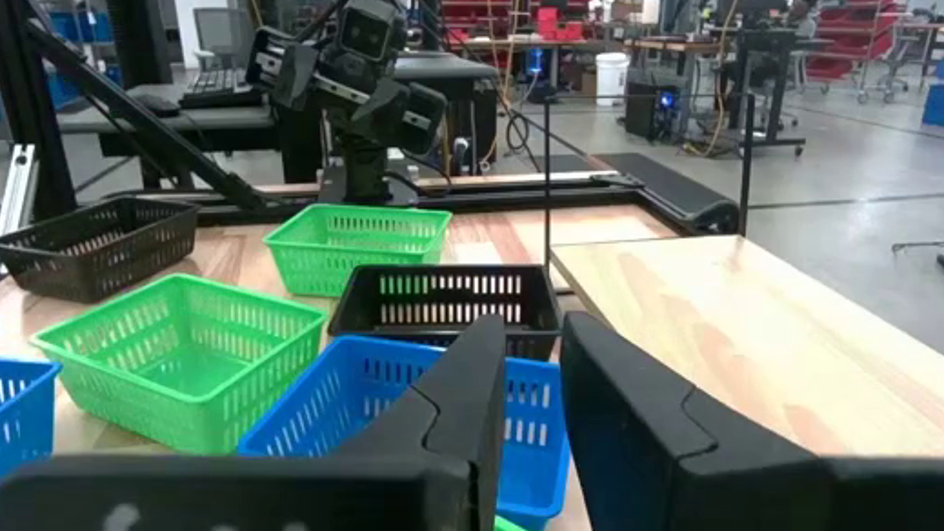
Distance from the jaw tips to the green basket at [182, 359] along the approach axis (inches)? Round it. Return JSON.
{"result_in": 11}
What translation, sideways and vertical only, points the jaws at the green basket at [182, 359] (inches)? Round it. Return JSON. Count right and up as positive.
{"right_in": -9, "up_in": -7}
